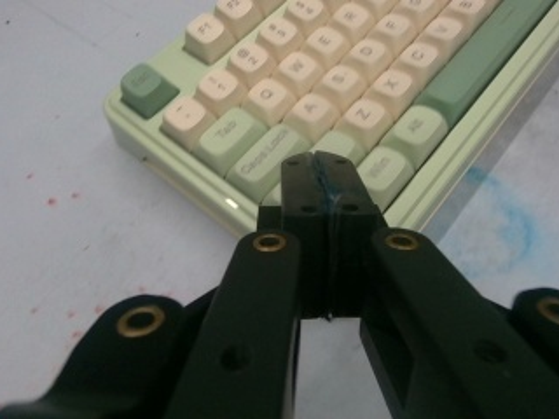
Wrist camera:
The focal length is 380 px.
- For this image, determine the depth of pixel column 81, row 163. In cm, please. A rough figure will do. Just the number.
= 20
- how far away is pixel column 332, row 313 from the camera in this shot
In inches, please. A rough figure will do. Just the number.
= 4
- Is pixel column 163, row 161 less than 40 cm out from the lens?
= Yes
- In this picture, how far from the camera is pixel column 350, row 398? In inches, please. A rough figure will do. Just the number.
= 5
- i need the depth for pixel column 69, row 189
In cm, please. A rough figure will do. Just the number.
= 19
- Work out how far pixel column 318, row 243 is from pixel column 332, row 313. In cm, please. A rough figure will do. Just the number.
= 2
